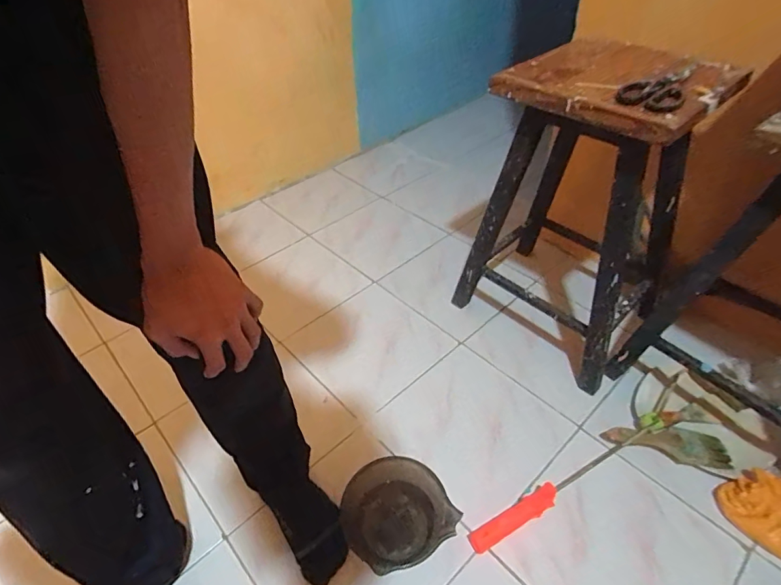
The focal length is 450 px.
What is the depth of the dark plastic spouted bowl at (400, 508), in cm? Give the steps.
Opposite edges: (349, 547), (441, 483)
Real size: about 18.6 cm
Apparent size = sqrt((441 - 349)^2 + (547 - 483)^2) = 112 px
Distance from the camera = focal length * real size / apparent size = 450 * 18.6 / 112 = 74.7 cm
